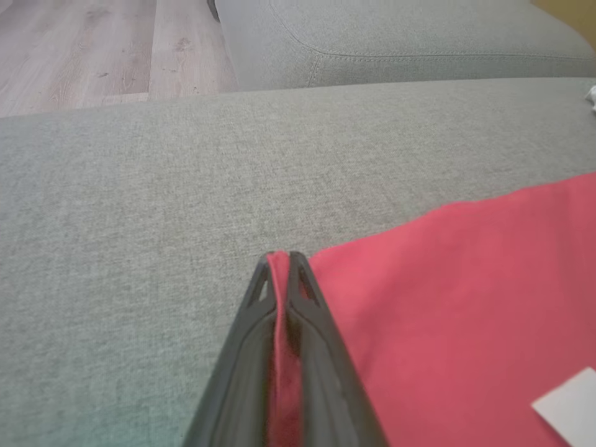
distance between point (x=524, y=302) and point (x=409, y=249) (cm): 4.3
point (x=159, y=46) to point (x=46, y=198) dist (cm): 127.6
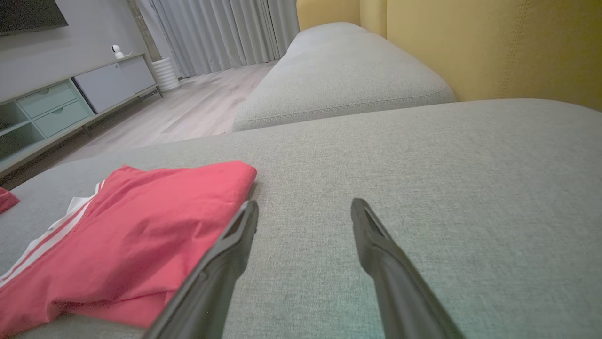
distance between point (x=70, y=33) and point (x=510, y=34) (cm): 322.8
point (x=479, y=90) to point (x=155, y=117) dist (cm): 237.1
